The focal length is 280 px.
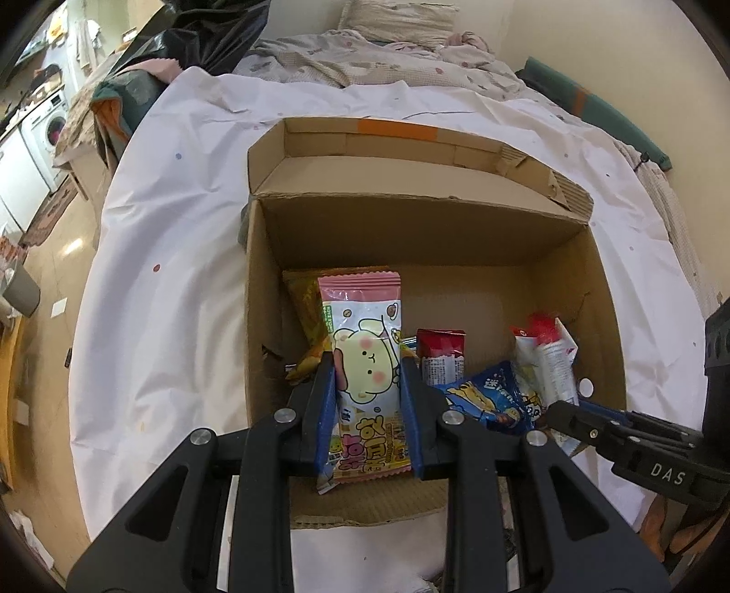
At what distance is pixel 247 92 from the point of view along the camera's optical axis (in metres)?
0.414

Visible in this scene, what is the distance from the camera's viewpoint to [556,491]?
0.154 feet

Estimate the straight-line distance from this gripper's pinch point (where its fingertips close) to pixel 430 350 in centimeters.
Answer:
11.0

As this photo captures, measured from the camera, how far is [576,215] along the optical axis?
0.200 m

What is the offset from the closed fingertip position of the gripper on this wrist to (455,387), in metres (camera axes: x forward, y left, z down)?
(0.054, -0.063, 0.032)

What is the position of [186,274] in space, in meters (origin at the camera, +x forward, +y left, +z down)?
(0.251, 0.189, -0.019)

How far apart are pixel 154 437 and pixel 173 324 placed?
0.112 metres

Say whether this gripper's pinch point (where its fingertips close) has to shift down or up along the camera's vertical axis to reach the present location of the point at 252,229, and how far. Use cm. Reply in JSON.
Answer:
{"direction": "up", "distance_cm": 6.9}

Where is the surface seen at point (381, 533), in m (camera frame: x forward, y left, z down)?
(0.161, -0.011, 0.191)

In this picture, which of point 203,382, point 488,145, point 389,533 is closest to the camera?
point 389,533

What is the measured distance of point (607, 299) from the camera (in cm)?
17.8

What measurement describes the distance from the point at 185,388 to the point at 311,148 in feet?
0.926

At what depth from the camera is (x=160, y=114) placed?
26.8 centimetres

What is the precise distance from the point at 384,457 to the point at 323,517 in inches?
1.96

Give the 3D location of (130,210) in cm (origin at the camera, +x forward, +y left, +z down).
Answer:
(23.2, 27.6, -9.6)

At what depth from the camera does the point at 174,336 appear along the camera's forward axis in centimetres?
22.1

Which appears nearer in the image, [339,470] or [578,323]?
[339,470]

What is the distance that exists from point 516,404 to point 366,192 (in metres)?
0.191

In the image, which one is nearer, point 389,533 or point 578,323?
point 389,533

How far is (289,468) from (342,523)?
77 millimetres

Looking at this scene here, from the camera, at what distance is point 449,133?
0.988 ft

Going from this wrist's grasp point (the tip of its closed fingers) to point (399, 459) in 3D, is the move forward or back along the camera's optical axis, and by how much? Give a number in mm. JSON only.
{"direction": "back", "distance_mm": 22}

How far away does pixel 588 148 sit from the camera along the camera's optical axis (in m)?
0.490

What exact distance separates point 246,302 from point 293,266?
107 millimetres

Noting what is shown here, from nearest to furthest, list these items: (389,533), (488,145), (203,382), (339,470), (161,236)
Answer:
(339,470) → (389,533) → (203,382) → (161,236) → (488,145)

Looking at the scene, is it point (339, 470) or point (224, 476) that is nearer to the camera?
point (224, 476)

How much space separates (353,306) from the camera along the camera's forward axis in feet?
0.378
